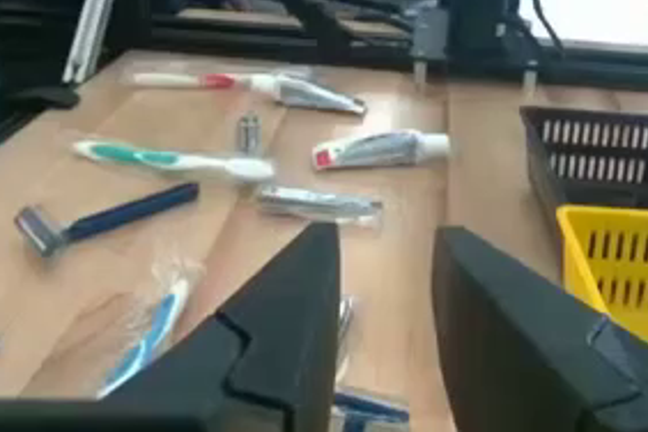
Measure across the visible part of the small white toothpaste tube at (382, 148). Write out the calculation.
Physical size ≈ 10.0 cm
Endpoints: (312, 154), (448, 144)
Apparent size = sqrt((448 - 312)^2 + (154 - 144)^2) = 136 px
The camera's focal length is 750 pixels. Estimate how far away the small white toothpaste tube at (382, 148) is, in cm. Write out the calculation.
Distance from the camera = focal length * physical size / apparent size = 750 * 10.0 / 136 = 55.1 cm
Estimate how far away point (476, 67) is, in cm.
73.0
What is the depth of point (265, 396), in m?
0.06
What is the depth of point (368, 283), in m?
0.41
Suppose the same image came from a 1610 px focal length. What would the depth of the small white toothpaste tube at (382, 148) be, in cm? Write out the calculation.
Distance from the camera = focal length * physical size / apparent size = 1610 * 10.0 / 136 = 118.4 cm
